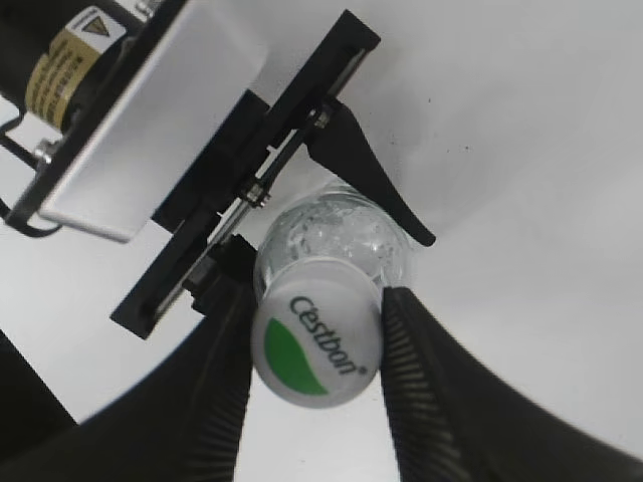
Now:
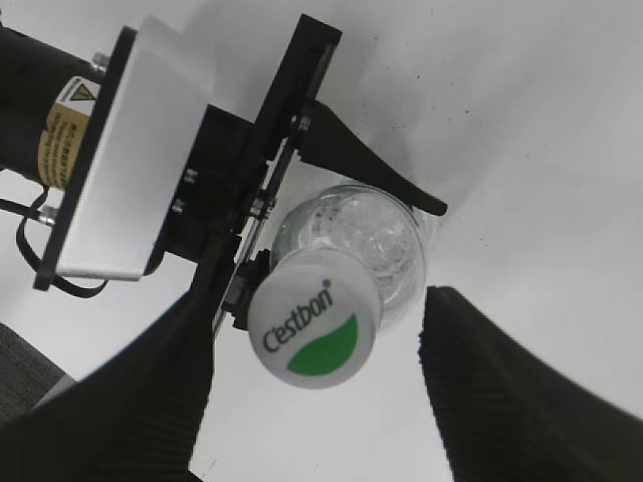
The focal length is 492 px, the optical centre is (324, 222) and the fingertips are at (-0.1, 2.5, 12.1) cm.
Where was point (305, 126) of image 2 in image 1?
[322, 123]
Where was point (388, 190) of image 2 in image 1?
[385, 209]
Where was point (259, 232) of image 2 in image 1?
[243, 217]
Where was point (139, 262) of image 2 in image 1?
[130, 225]
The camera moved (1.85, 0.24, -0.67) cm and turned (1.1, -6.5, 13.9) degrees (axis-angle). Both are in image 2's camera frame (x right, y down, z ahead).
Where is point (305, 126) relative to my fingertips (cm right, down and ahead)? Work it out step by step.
Match in image 1: (322, 123)
Lens distortion: small
Without the rotation = (322, 123) rotated by (-1.1, 6.5, -13.9) degrees = (355, 129)
Parallax in x = 355 - 305 = 50 px
Pixels from centre = 355 - 324 = 31 px
Depth = (focal length * move right - pixels from centre * move ahead) / parallax = (492 * 1.85 - 31 * (-0.67)) / 50 = (910.2 - (-20.77)) / 50 = 930.97 / 50 = 18.6 cm
Right of the camera = (x - centre x) * depth / focal length = (305 - 324) * 18.6 / 492 = -0.7 cm
Down from the camera = (y - centre y) * depth / focal length = (126 - 222) * 18.6 / 492 = -3.6 cm
Offset = (right, down, depth) - fingertips = (-0.7, -3.6, 18.6) - (-0.1, 2.5, 12.1) = (-0.6, -6.1, 6.5) cm
Is that point where the fingertips would close? no
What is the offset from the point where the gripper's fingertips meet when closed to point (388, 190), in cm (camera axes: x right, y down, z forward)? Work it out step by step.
Match in image 1: (385, 209)
Lens distortion: small
Without the rotation = (385, 209) rotated by (-1.1, 6.5, -13.9) degrees = (438, 197)
Parallax in x = 438 - 388 = 50 px
Pixels from centre = 438 - 324 = 114 px
Depth = (focal length * move right - pixels from centre * move ahead) / parallax = (492 * 1.85 - 114 * (-0.67)) / 50 = (910.2 - (-76.38)) / 50 = 986.58 / 50 = 19.7 cm
Right of the camera = (x - centre x) * depth / focal length = (388 - 324) * 19.7 / 492 = 2.6 cm
Down from the camera = (y - centre y) * depth / focal length = (190 - 222) * 19.7 / 492 = -1.3 cm
Offset = (right, down, depth) - fingertips = (2.6, -1.3, 19.7) - (-0.1, 2.5, 12.1) = (2.7, -3.8, 7.6) cm
Is that point where the fingertips would close? no
